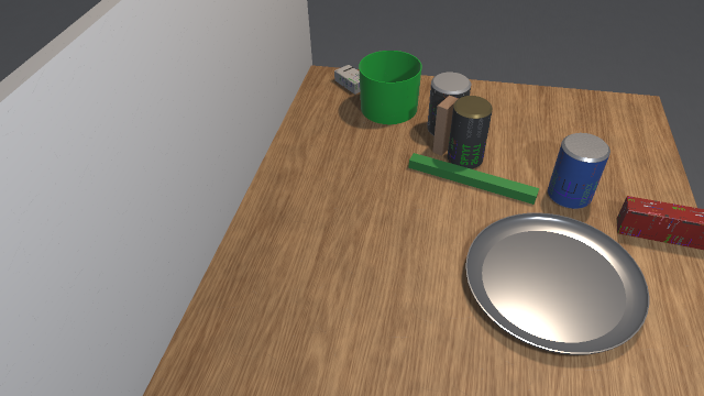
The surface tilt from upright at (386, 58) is 1°.
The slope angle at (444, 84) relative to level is 1°.
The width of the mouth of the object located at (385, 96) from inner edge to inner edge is 12 cm.
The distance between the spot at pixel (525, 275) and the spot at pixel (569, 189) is 18 cm.
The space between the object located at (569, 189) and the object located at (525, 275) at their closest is 4 cm.
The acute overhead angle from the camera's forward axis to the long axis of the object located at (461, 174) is 62°.
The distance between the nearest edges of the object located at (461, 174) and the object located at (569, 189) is 2 cm.
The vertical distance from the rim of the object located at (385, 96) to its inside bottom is 9 cm.
